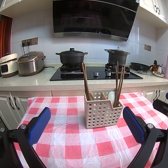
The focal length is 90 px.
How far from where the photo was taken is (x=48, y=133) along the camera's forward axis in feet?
0.986

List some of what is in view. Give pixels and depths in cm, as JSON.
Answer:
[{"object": "kitchen counter", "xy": [20, 82], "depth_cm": 56.9}, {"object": "white spoon", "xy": [111, 96], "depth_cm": 34.7}, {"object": "black hob", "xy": [96, 75], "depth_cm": 66.7}, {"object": "cream perforated utensil basket", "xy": [102, 113], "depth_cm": 30.7}]

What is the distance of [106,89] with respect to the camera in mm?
360

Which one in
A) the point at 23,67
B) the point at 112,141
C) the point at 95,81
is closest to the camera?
the point at 112,141

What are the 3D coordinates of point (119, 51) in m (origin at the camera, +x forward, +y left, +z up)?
(0.726, -0.330, 0.303)

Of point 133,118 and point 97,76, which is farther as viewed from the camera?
point 97,76

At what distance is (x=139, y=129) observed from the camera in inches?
2.58

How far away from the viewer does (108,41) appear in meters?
1.021

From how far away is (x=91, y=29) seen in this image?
82.7 centimetres

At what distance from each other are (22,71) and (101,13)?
0.964 meters

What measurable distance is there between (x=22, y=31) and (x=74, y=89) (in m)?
1.123

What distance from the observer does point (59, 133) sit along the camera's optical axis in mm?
307

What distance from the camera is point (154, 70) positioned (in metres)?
0.913

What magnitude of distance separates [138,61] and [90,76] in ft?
3.277

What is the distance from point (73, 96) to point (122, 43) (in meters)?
0.996

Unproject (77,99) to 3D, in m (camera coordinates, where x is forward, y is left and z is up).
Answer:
(0.555, 0.044, -0.101)

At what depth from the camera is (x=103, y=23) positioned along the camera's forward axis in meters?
0.773

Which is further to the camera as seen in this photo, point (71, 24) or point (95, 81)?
point (71, 24)
